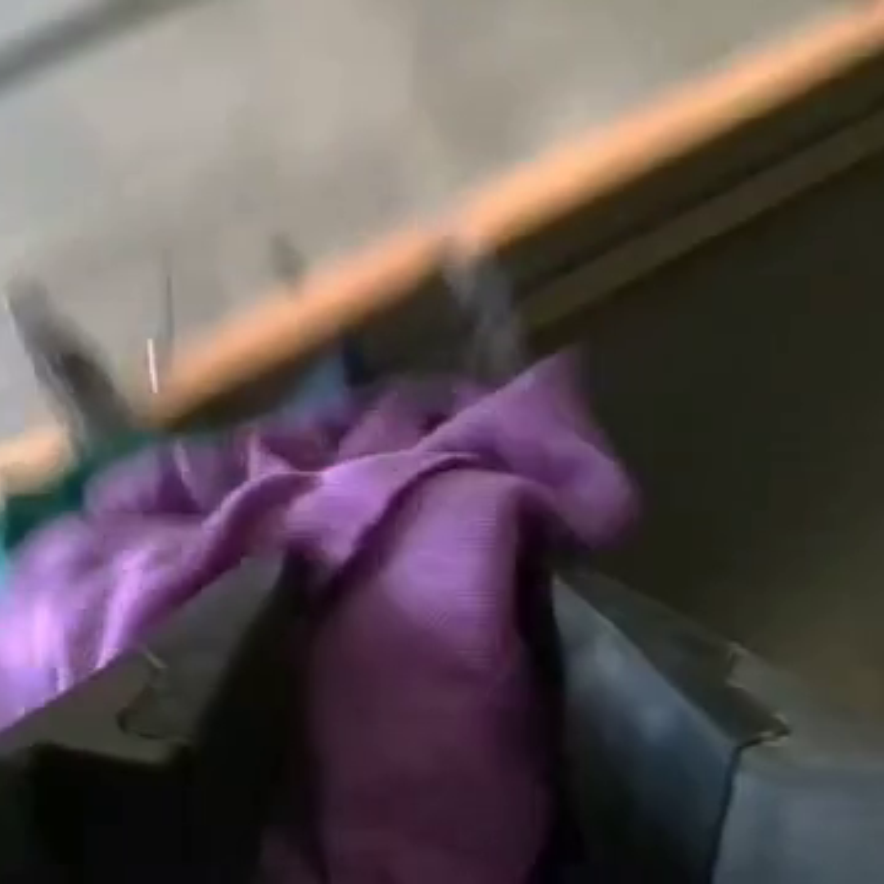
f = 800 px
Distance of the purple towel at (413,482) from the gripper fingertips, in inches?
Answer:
0.6
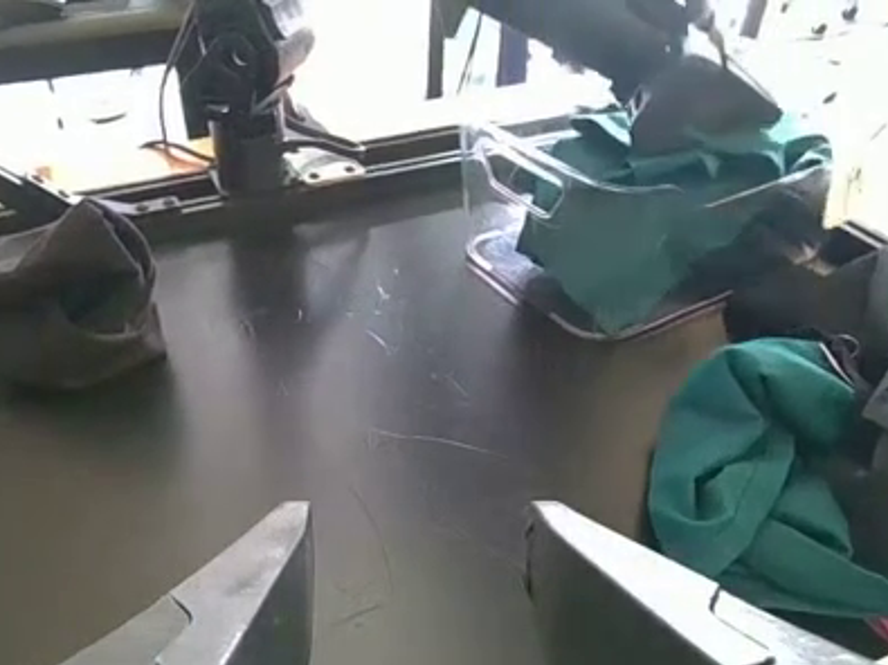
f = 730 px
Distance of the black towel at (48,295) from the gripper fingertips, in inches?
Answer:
13.4
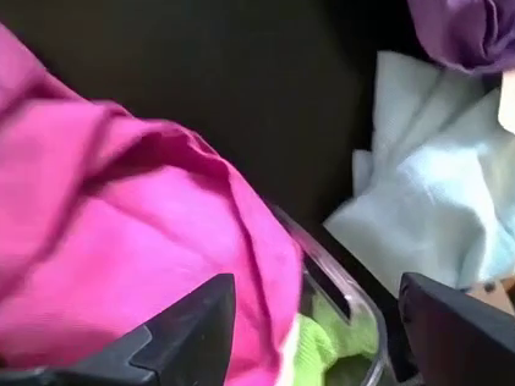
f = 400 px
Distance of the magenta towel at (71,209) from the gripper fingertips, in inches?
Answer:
4.8
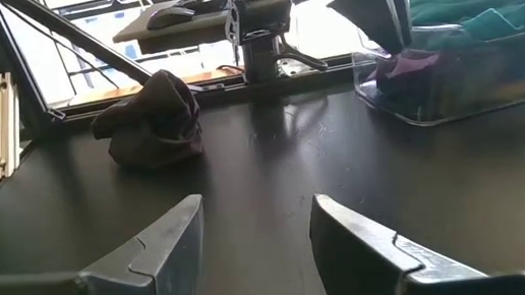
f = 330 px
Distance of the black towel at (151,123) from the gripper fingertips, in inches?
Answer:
10.6
